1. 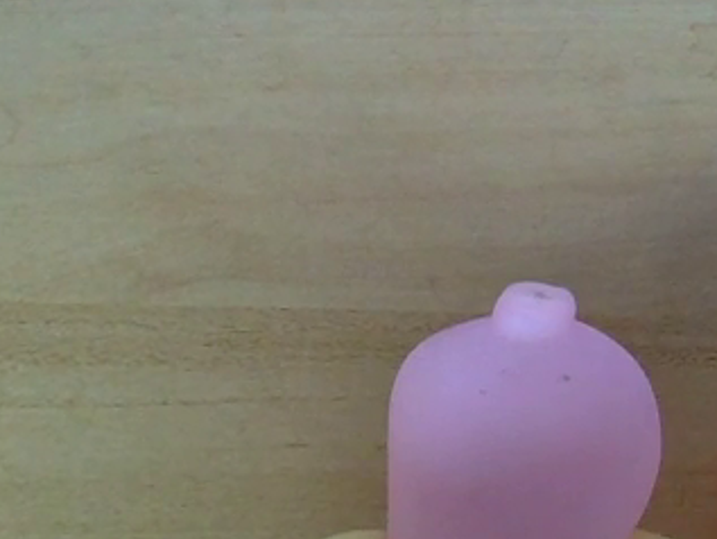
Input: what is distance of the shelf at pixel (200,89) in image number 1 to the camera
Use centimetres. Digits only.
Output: 14.5
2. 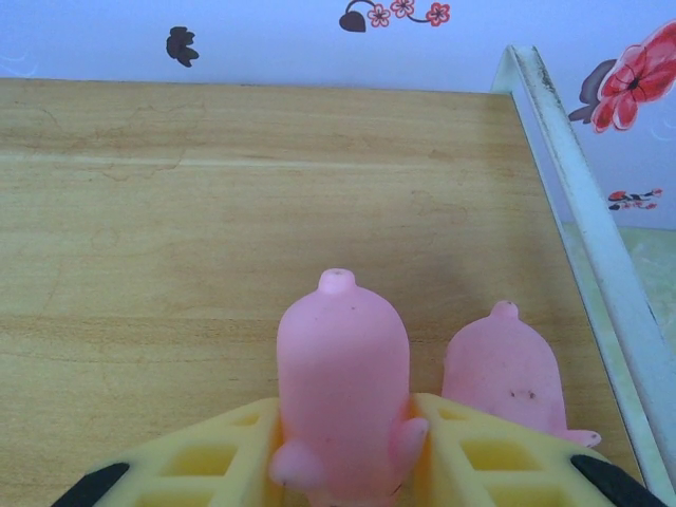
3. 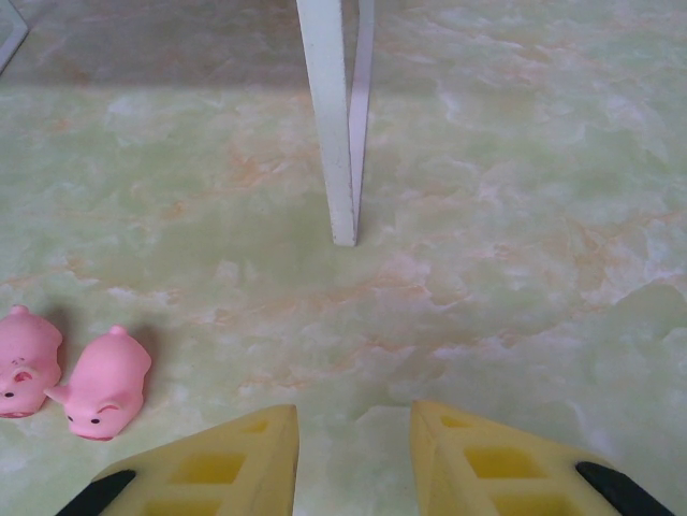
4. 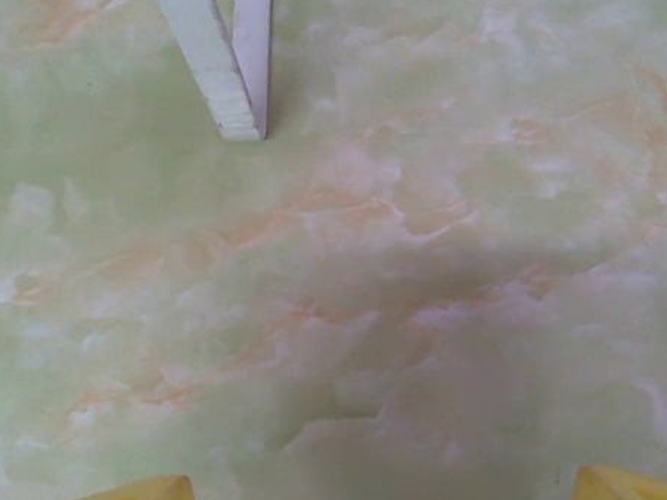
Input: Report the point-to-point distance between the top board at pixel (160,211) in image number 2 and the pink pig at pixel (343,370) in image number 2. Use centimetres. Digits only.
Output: 11.2
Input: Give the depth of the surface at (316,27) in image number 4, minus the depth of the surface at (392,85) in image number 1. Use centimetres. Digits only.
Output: 5.1
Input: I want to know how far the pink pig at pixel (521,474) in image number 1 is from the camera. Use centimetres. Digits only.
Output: 7.3
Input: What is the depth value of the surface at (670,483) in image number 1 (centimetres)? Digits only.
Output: 10.8
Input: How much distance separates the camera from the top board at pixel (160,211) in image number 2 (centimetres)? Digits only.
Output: 15.5
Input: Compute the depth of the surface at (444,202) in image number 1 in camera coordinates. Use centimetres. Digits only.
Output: 13.1
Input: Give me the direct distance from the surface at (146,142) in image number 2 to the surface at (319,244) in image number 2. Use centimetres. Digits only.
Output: 9.1
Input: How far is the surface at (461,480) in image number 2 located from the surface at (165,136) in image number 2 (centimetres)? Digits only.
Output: 17.2
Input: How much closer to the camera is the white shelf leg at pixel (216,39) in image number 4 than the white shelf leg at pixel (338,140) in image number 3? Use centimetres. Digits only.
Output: 2.5
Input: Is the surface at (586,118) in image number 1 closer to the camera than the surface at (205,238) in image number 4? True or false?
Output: True.
